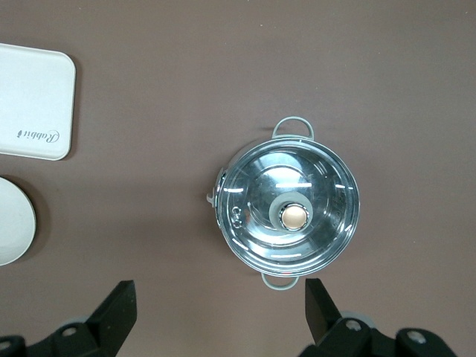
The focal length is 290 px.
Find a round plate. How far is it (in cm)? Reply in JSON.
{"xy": [11, 219], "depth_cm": 61.5}
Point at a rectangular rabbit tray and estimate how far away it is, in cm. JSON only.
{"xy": [33, 100], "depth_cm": 58.5}
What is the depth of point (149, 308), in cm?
64.0
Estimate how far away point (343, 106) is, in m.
0.591
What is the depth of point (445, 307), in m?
0.640
